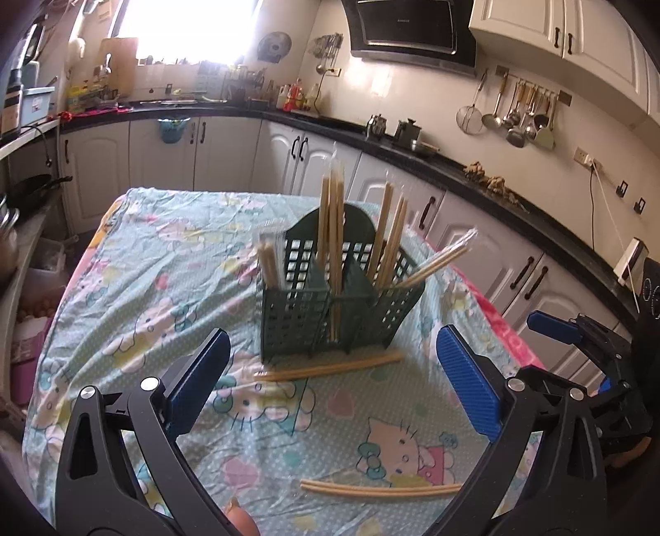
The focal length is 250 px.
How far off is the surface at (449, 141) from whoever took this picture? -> 117.1 cm
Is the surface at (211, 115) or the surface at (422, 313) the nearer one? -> the surface at (422, 313)
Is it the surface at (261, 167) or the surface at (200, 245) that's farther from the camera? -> the surface at (261, 167)
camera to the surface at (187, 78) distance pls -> 125.4 cm
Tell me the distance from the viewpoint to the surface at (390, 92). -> 131.9 cm
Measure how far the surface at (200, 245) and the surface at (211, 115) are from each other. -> 118.9 cm
